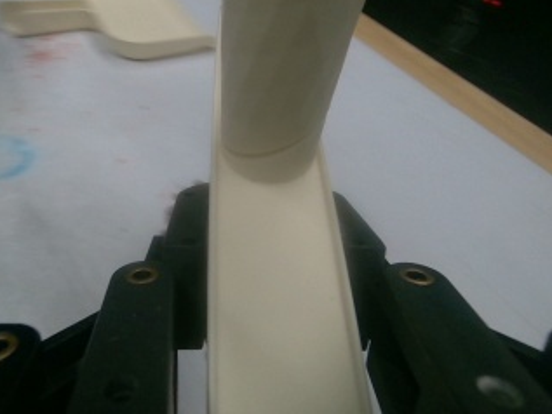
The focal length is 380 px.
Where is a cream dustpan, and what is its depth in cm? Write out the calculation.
Pixel: (145, 25)
Edges: (6, 27), (199, 27)
Size in pixels = 199 − 6 = 193 px
Real size ≈ 18.3 cm
Distance = focal length × real size / size in pixels = 380 × 18.3 / 193 = 36.0 cm
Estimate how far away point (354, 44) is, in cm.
42.0
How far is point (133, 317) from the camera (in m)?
0.061
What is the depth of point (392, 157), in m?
0.306
